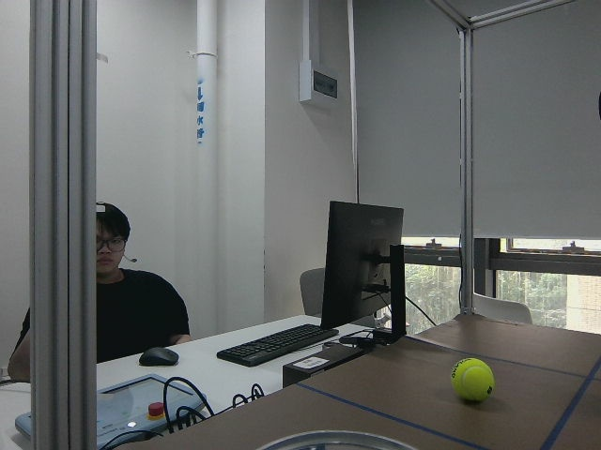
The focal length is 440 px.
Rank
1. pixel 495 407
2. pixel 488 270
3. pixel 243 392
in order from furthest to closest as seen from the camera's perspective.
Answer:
1. pixel 488 270
2. pixel 243 392
3. pixel 495 407

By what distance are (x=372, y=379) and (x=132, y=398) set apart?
495mm

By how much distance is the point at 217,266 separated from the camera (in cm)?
271.5

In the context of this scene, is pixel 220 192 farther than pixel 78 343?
Yes

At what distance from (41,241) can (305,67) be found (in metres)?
2.589

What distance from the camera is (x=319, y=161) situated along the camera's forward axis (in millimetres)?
2960

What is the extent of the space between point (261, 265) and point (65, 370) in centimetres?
204.8

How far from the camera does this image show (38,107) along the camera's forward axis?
0.471 metres

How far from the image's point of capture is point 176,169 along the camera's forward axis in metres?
2.845

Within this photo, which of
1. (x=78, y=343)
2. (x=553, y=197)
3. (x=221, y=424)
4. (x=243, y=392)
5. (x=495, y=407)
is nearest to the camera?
(x=78, y=343)

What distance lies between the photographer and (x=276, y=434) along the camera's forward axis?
0.608m

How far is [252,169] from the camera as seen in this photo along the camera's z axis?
2587mm

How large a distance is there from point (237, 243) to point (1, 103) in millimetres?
1402

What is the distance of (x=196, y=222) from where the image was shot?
9.058 ft

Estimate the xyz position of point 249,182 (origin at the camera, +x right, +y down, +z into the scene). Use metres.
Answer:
(-0.305, -0.265, 2.593)

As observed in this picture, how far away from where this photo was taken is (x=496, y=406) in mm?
702

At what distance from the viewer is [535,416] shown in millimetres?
664

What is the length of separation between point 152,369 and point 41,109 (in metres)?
0.872

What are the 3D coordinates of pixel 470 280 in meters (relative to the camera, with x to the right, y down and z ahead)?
(0.534, 0.170, 1.366)

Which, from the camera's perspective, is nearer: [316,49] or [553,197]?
[553,197]

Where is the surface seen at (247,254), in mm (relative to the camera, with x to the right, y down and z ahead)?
(-315, 165, 2588)

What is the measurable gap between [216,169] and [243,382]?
6.047 feet

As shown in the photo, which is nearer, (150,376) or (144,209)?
(150,376)
